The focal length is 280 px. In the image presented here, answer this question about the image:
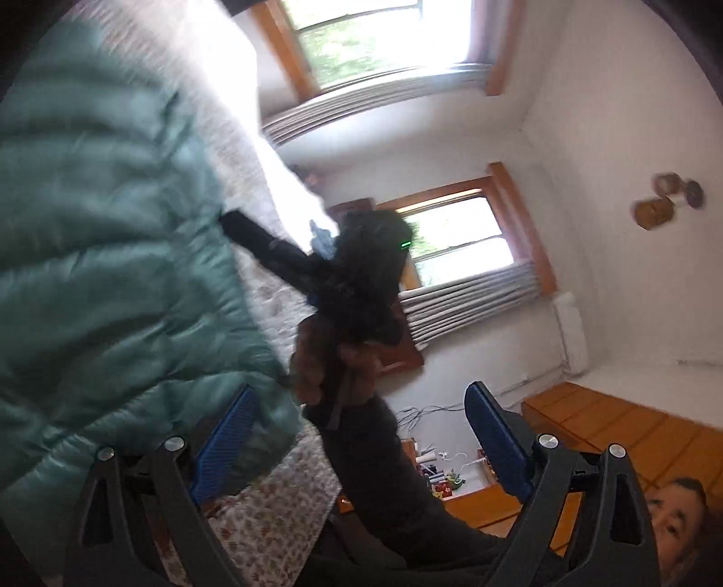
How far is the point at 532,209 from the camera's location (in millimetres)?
2563

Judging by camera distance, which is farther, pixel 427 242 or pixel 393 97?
pixel 427 242

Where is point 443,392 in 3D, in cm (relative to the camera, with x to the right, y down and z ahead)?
(81.0, 88.1, 260.7)

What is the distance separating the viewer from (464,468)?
2.279 m

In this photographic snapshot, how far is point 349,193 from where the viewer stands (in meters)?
2.951

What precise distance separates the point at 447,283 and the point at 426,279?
0.301 metres

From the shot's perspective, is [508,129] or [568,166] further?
[508,129]

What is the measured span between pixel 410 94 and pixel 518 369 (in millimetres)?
2890

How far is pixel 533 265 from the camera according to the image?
8.187ft

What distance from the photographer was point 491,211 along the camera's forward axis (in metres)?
2.705

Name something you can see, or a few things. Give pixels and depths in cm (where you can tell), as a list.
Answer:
- quilted bed (271,519): 24.9 cm
- teal puffer jacket (104,252)

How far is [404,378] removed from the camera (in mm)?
2695

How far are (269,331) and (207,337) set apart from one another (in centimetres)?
15.8

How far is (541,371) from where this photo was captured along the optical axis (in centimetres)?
248.7

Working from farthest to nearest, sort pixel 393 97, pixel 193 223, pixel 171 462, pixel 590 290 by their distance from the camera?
1. pixel 590 290
2. pixel 393 97
3. pixel 193 223
4. pixel 171 462

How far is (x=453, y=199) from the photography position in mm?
2804

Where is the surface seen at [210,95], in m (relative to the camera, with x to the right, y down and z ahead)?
(-0.323, -0.446, 0.388)

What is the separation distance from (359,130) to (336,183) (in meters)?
0.728
